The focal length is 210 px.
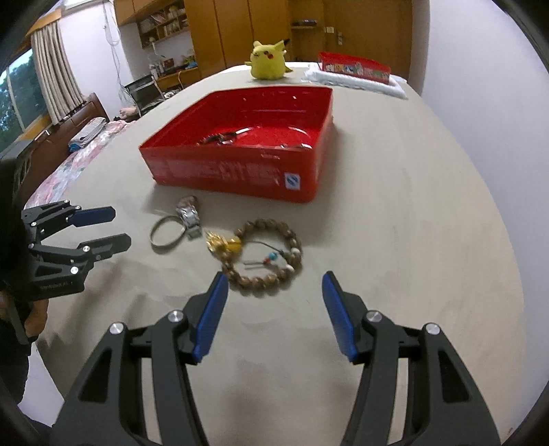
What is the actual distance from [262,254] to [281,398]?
128 mm

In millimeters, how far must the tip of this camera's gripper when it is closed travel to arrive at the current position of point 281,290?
46

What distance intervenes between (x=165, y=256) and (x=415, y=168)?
1.164 ft

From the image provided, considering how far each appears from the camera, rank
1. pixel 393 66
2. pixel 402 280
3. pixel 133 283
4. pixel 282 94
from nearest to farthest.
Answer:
1. pixel 402 280
2. pixel 133 283
3. pixel 282 94
4. pixel 393 66

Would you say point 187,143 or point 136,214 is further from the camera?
point 187,143

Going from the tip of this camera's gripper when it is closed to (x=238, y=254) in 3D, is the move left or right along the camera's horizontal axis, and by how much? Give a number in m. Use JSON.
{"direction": "left", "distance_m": 0.036}

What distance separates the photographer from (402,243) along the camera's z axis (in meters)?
0.186

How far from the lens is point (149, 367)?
12.9 centimetres

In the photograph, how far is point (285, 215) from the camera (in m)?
0.222

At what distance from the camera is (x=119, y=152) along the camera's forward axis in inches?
16.14

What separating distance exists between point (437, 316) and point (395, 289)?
5.3cm

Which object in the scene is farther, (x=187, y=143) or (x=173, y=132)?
(x=187, y=143)

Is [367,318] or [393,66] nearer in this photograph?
[367,318]

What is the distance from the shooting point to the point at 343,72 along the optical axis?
54.2 centimetres

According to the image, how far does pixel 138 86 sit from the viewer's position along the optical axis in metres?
1.599

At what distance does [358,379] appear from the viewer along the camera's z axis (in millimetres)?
117

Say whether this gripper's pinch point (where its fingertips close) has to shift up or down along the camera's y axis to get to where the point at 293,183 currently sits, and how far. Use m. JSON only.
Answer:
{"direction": "up", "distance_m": 0.079}

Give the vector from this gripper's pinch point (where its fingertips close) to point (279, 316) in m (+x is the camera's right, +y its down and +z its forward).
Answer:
(0.002, 0.036, 0.028)

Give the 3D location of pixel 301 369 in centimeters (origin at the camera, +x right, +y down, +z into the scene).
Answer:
(1.9, 10.6, 12.9)

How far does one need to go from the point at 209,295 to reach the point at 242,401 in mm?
100

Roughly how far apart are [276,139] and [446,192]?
27.9 cm

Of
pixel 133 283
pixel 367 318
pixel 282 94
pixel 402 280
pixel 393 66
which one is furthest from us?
pixel 393 66

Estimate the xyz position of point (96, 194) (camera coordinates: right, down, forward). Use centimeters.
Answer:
(-35.8, -6.2, 30.5)

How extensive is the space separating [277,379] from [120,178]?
16.33 inches

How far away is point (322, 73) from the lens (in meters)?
0.529

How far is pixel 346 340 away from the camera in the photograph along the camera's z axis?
7.0 centimetres

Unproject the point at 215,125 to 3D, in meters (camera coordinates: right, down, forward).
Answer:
(-0.125, -0.206, 0.389)
